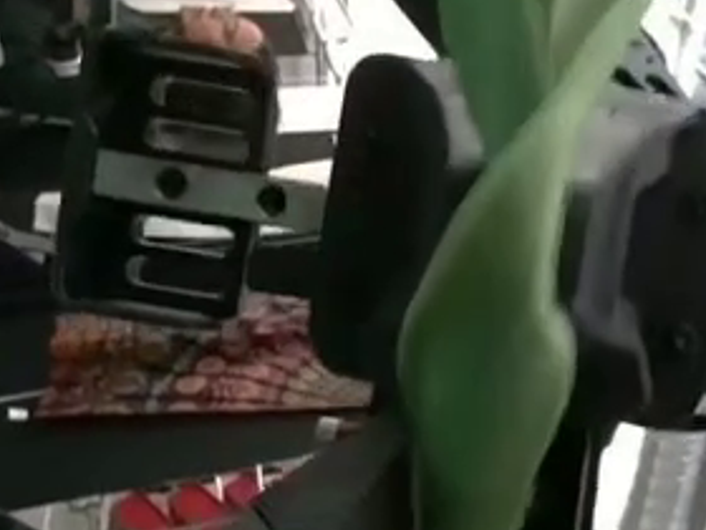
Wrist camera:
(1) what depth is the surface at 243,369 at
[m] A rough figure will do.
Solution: about 3.19 m
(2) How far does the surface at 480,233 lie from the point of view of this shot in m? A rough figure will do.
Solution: about 0.08 m
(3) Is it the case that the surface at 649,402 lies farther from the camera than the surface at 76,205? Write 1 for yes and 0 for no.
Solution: 0
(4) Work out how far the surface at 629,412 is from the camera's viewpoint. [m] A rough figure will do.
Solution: about 0.13 m
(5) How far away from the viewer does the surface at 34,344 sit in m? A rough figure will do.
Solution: about 3.37 m
